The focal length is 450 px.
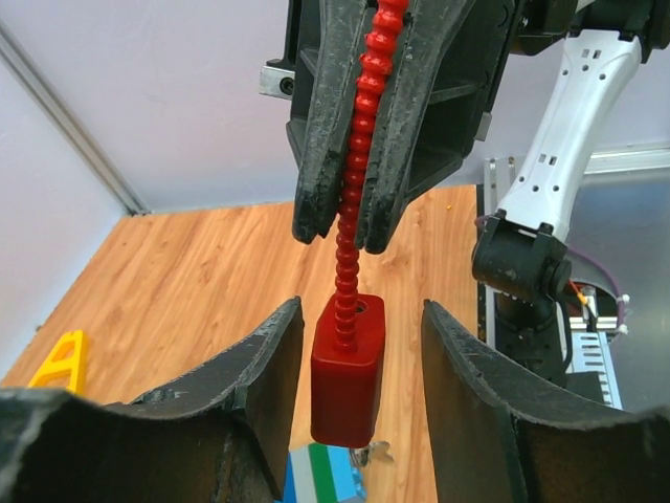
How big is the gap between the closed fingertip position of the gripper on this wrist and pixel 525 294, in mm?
326

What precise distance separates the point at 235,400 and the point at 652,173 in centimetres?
73.7

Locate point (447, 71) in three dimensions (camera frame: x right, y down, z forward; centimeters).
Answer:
(3.4, -5.4, 13.4)

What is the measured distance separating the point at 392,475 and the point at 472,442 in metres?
0.424

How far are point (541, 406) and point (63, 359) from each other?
0.782 metres

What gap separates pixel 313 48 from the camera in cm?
14.3

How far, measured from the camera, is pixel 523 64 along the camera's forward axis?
62.7 centimetres

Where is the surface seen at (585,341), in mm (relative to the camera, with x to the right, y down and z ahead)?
(279, 100, 482)

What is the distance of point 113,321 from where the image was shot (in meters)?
0.738

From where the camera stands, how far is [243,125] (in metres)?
0.793

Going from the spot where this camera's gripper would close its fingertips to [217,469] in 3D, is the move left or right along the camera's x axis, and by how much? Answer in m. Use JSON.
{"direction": "left", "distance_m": 0.025}

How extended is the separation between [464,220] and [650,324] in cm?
27.9

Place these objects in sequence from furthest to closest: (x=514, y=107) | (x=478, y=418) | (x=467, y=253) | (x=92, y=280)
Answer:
(x=92, y=280) > (x=514, y=107) > (x=467, y=253) > (x=478, y=418)

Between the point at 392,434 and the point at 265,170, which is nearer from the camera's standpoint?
the point at 392,434

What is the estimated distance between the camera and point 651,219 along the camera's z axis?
56.7 centimetres

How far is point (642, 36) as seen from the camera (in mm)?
389

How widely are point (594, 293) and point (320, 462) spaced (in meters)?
0.369

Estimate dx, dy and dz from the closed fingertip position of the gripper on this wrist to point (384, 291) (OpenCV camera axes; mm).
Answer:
(59, 36, 466)

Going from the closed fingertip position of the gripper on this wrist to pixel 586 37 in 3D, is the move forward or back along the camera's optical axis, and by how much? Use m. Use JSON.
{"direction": "forward", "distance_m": 0.257}

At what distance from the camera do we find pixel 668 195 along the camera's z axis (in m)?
0.585

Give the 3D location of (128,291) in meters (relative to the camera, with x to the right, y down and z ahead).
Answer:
(-0.344, 0.067, 0.779)

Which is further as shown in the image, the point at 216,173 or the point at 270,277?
the point at 216,173

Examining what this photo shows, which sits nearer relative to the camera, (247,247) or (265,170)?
(247,247)

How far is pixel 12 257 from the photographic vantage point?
0.764 meters

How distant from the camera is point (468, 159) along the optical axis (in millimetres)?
751

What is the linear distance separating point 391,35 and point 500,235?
1.238 feet

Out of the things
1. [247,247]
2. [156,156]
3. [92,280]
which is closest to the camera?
[247,247]
